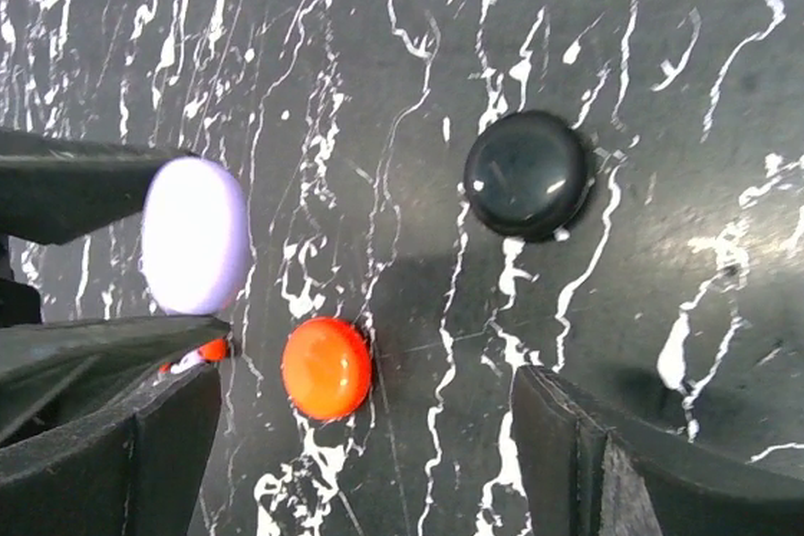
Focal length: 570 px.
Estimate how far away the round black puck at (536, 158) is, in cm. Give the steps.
Real size: about 4.7 cm
Opposite edges: (499, 232), (557, 117)
Size in the image = sqrt((557 - 499)^2 + (232 - 117)^2) = 129 px
Distance = focal length * real size / size in the image = 570 * 4.7 / 129 = 20.8 cm
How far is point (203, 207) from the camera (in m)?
0.15
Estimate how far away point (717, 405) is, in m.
0.19
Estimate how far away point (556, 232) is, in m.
0.22
